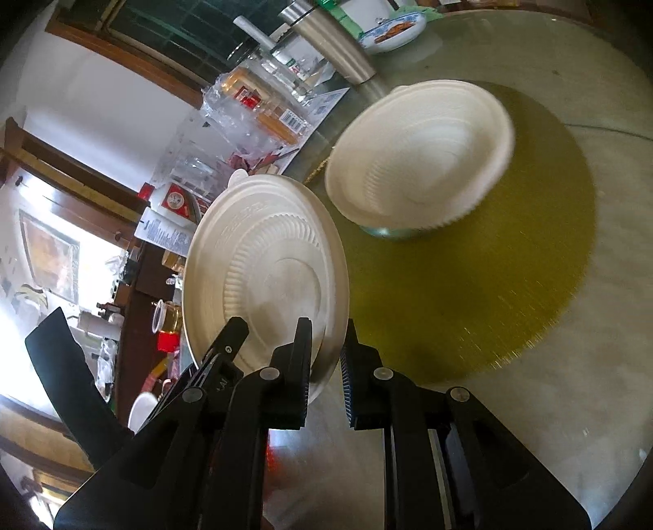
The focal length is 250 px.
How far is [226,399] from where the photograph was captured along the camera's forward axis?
2.84 inches

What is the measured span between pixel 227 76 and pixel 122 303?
125.4 centimetres

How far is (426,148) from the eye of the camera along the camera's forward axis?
7.60 inches

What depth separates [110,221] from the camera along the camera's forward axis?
112.5cm

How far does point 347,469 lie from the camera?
16.2 cm

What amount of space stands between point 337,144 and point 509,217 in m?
0.152

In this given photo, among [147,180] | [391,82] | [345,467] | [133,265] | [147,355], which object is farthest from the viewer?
[147,180]

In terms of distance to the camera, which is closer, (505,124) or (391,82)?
(505,124)

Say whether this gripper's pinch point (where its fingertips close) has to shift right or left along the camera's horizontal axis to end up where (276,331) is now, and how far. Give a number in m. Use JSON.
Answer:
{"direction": "left", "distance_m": 0.034}

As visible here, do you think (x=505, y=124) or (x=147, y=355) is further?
(x=147, y=355)

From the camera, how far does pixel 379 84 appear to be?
1.032ft

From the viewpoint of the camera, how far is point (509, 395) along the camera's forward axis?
113 mm

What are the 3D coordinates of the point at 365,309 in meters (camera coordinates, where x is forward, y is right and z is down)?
(0.193, 0.033, 0.033)

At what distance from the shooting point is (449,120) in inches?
6.56

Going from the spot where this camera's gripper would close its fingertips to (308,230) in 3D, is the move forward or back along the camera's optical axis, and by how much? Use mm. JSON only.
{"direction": "forward", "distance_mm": 25}

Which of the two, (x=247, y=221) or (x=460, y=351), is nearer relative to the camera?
(x=460, y=351)

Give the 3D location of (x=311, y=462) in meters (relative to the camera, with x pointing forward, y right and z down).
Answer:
(0.185, -0.012, 0.186)

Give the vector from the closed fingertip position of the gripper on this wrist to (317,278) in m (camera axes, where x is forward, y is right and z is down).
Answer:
(0.027, -0.005, -0.029)

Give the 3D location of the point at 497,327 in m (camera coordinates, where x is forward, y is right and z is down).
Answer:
(0.124, 0.106, 0.037)

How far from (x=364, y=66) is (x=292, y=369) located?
1.447 feet

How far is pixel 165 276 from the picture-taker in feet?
4.184

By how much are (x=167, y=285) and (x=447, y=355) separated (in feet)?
4.885

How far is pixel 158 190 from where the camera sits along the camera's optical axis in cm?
36.3

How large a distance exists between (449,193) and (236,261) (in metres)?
0.170

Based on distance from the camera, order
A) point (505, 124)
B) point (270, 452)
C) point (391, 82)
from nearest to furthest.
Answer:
point (505, 124) → point (270, 452) → point (391, 82)

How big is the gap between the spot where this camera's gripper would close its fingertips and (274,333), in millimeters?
60
